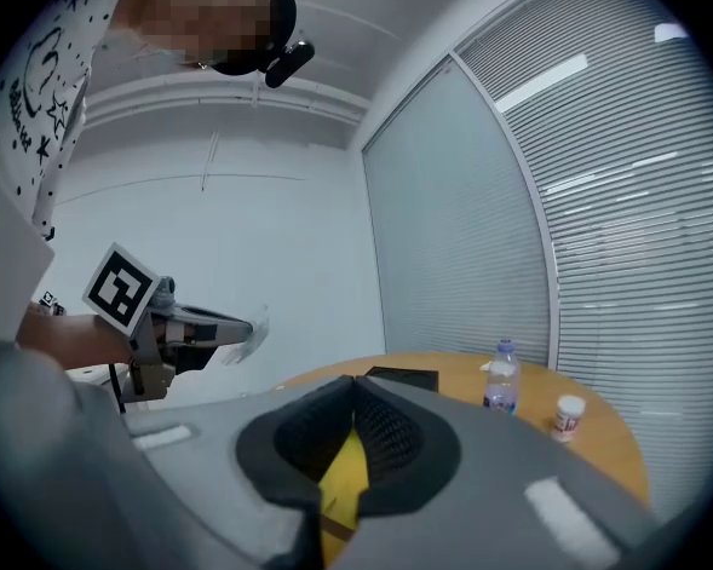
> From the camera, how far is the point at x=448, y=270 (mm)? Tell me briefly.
Roughly 888 millimetres.
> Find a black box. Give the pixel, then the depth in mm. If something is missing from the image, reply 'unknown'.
x=402, y=376, 475 millimetres
